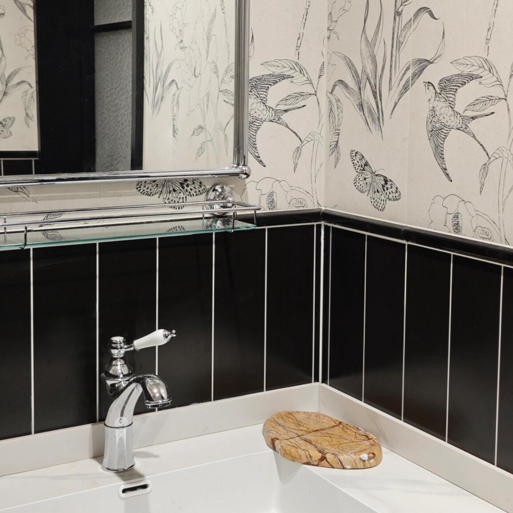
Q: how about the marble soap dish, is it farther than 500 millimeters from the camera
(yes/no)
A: Yes.
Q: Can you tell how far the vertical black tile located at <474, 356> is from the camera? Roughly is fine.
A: 1154 millimeters.
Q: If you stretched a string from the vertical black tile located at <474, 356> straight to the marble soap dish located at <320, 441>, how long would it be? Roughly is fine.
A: 219 millimeters.
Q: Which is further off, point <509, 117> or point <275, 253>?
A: Point <275, 253>.
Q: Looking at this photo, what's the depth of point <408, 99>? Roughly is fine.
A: 1208 millimeters.
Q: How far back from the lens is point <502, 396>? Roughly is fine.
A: 1128 millimeters.
